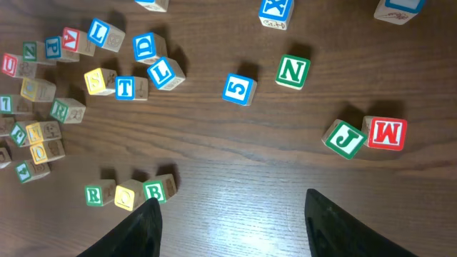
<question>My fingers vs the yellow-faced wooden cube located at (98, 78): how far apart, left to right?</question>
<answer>left 6.9 in</answer>
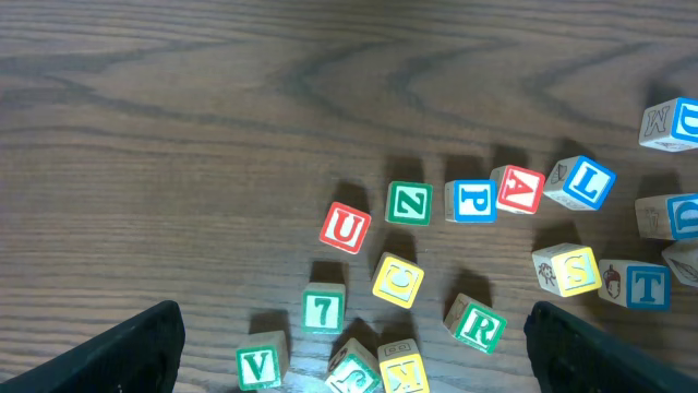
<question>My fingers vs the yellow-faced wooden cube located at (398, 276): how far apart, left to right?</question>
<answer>right 1.4 in</answer>
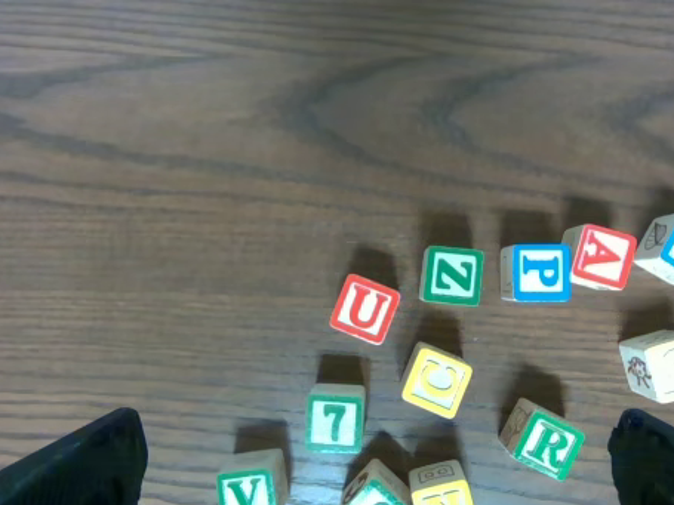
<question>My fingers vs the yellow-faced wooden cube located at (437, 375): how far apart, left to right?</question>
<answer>right 1.4 in</answer>
